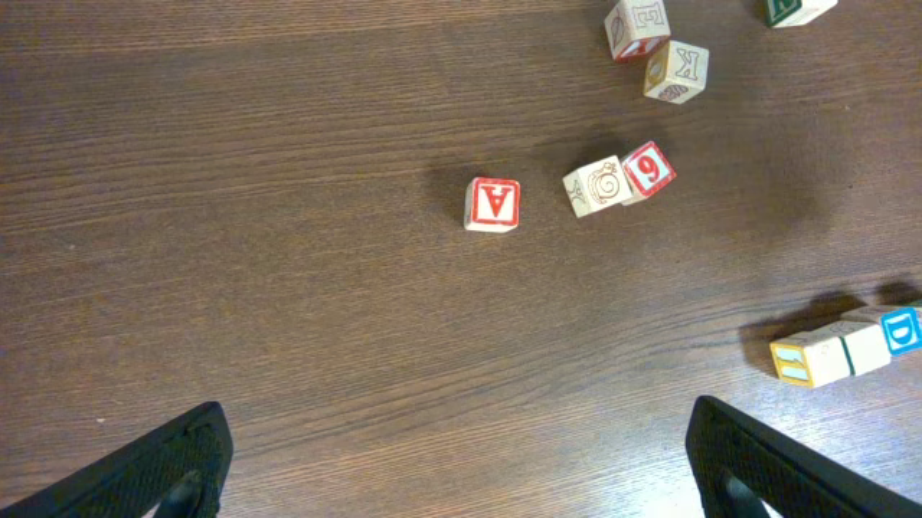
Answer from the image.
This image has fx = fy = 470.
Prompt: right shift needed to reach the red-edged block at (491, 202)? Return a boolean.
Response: true

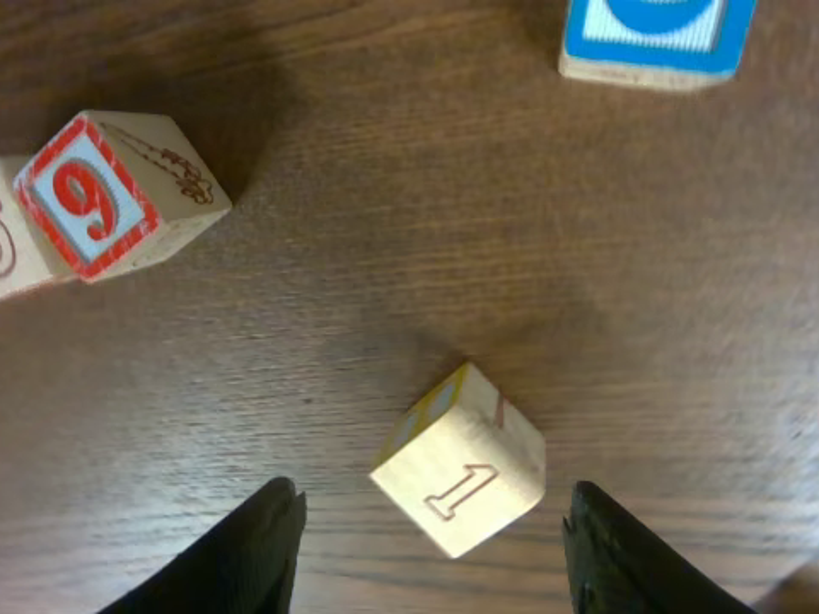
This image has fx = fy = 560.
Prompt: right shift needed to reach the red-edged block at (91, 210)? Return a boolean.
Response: false

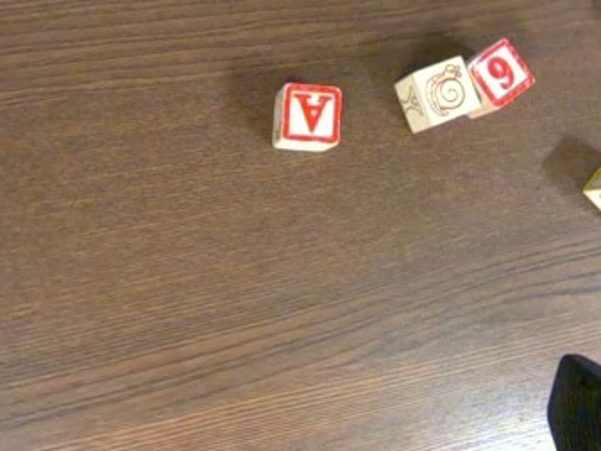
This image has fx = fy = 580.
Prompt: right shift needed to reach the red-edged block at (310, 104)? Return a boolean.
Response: true

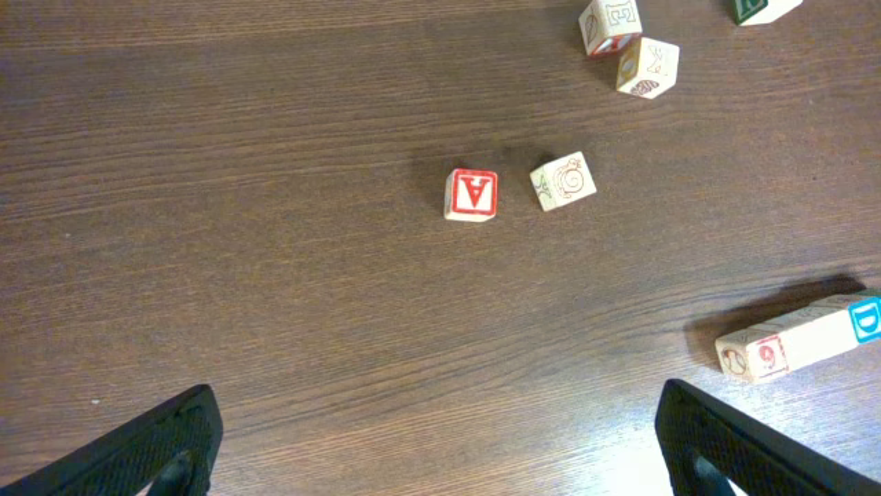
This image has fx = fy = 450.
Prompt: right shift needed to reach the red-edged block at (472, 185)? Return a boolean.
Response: true

